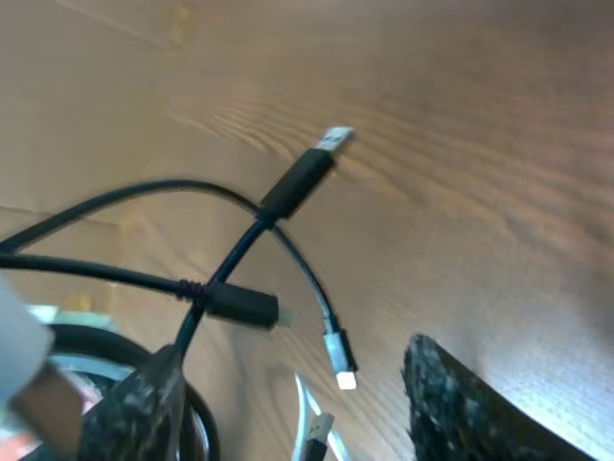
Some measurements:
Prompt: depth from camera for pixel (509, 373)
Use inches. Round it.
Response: 10 in

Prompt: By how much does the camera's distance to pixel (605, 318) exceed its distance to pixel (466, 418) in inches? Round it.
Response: 6 in

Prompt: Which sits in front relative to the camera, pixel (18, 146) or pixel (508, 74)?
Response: pixel (508, 74)

